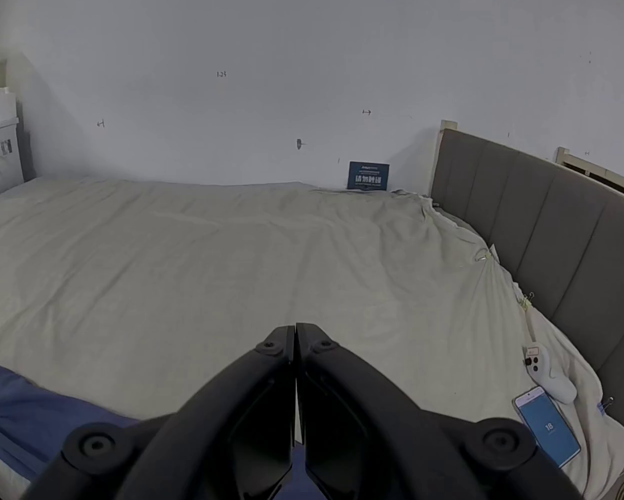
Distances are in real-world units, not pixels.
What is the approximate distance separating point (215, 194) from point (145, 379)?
2.547 feet

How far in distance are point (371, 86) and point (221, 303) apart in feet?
3.251

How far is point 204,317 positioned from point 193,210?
1.620 ft

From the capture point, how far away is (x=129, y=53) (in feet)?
2.860

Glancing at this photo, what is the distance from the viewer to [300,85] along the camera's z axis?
0.998m

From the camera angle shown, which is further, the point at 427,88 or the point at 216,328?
the point at 427,88

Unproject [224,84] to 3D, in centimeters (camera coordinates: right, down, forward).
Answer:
(-35.9, -66.3, 98.3)

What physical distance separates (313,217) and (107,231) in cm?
61.5

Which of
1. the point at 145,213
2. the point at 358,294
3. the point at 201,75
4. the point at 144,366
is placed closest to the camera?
the point at 144,366

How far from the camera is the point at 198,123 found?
1058mm

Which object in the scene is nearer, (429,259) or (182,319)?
(182,319)

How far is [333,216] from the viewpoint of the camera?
0.884 m

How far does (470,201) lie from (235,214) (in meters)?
0.741

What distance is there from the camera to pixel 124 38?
830mm

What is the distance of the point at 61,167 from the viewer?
1117mm

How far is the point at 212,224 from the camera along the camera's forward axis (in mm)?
789

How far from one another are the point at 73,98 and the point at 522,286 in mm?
1915

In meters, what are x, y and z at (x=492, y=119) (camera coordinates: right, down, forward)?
(0.857, -0.570, 1.060)

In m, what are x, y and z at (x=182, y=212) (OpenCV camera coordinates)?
(-0.415, -0.111, 0.842)

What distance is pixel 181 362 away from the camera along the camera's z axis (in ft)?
1.297

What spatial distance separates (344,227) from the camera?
2.683 ft

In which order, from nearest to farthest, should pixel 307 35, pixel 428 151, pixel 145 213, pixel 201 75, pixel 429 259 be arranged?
pixel 429 259, pixel 145 213, pixel 307 35, pixel 201 75, pixel 428 151

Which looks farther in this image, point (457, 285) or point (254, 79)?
point (254, 79)
